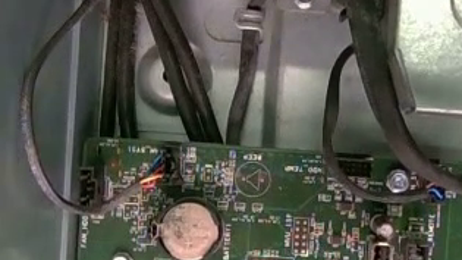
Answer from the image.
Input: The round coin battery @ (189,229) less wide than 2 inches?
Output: Yep.
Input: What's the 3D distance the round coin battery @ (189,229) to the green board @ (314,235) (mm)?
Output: Approximately 43 millimeters.
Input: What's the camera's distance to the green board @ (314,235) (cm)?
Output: Approximately 20.4 centimeters.
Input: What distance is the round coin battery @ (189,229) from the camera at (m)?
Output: Approximately 0.197 meters.
